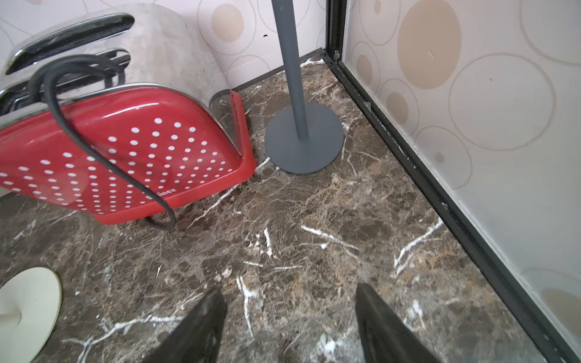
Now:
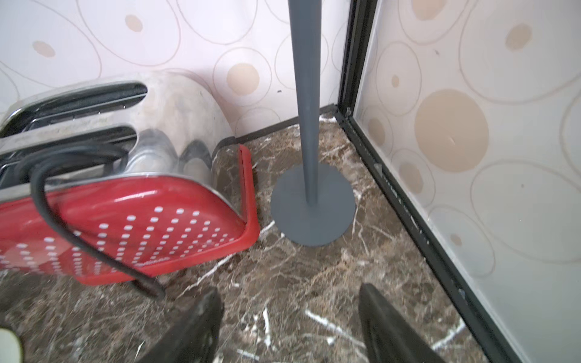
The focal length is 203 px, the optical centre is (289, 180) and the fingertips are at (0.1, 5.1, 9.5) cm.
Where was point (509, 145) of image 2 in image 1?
[478, 41]
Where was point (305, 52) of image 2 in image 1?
out of view
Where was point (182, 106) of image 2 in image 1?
[169, 33]
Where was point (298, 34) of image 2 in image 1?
out of view
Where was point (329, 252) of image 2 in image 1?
[321, 177]
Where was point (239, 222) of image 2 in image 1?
[235, 153]
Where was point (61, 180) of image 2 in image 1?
[69, 97]
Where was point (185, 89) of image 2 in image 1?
[170, 20]
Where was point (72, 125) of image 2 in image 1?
[70, 52]
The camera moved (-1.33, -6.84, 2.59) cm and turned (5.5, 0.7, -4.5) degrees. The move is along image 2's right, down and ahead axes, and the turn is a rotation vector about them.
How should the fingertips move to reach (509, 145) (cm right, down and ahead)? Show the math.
Same point in image 1: (478, 41)
Lens distortion: small, but non-square pixels can throw off triangulation
Depth ~ 20.8 cm
Right of the camera ~ 22.6 cm
Down from the camera ~ -3.3 cm
From the fingertips = (right, down, depth) - fingertips = (22.6, -3.3, 20.8) - (0.1, 5.1, 9.5) = (22.5, -8.4, 11.3) cm
If I closed now, would that point be between the fingertips? no
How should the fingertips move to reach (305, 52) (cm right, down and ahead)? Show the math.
Same point in image 1: out of view, so can't triangulate
Depth ~ 13.1 cm
Right of the camera ~ 1.1 cm
Down from the camera ~ -7.7 cm
From the fingertips = (right, down, depth) - fingertips = (1.1, -7.7, 13.1) - (0.1, 5.1, 9.5) = (1.0, -12.8, 3.6) cm
If I closed now, would that point be between the fingertips? no
